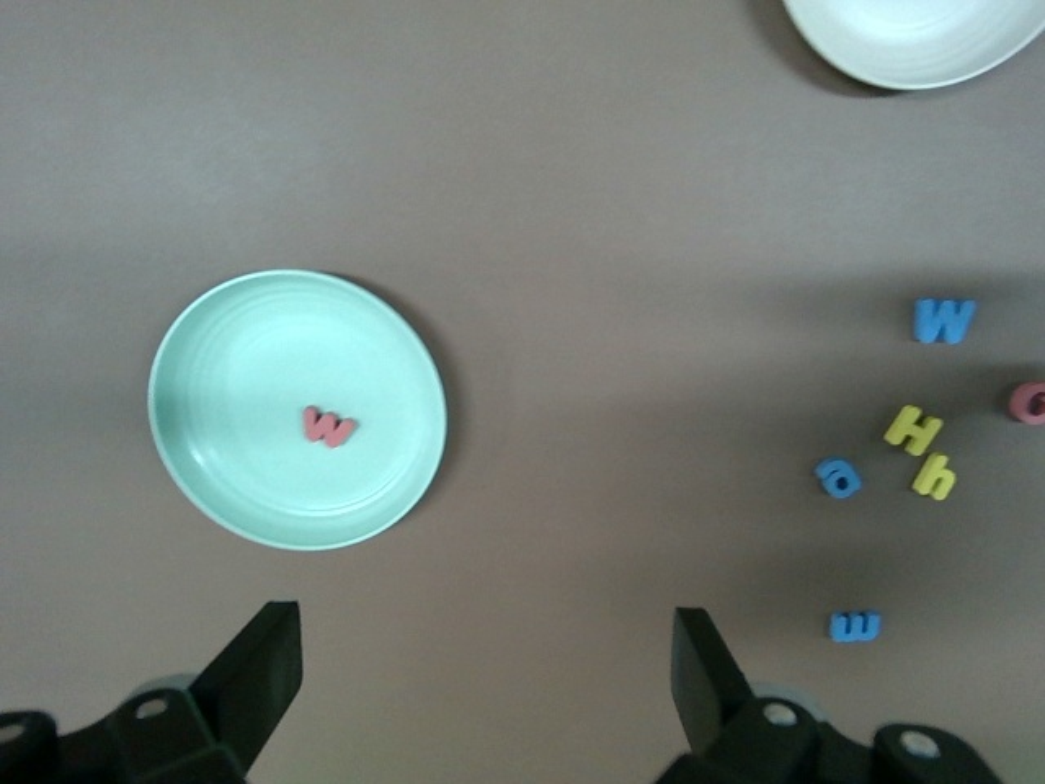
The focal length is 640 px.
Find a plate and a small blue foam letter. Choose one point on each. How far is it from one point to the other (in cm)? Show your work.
Plate: at (299, 404), depth ≈ 45.0 cm
Small blue foam letter: at (944, 319), depth ≈ 44.8 cm
Gap across the image ≈ 46.4 cm
Depth gap = 45.0 − 44.8 = 0.2 cm
Straight-line distance = √(gap across the image² + depth gap²) = √(46.4² + 0.2²) = 46.4 cm
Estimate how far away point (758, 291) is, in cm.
44.6
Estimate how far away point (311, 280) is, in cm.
41.1
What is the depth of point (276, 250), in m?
0.426
